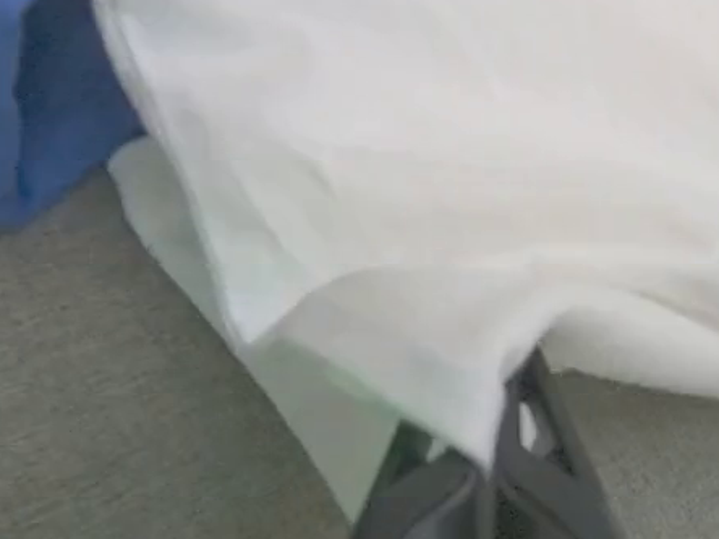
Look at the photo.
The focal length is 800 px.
Q: Now find how far pixel column 585, row 83 is from pixel column 243, row 50. Report lengths in millimetres.
A: 76 millimeters
Q: Estimate how far pixel column 700, row 174 lies from pixel column 475, row 31 in the physical scene. Report lengths in millimetres.
A: 59 millimeters
Q: How far does the camera sit from pixel column 104, row 238 in millimetres?
A: 169 millimeters
Q: How far is it from pixel column 89, row 424 over to pixel column 450, row 144 in millimetres?
A: 85 millimeters
Q: Say how much deeper pixel column 585, row 83 sits than pixel column 243, row 50. Report lengths in millimetres.
A: 37 millimeters
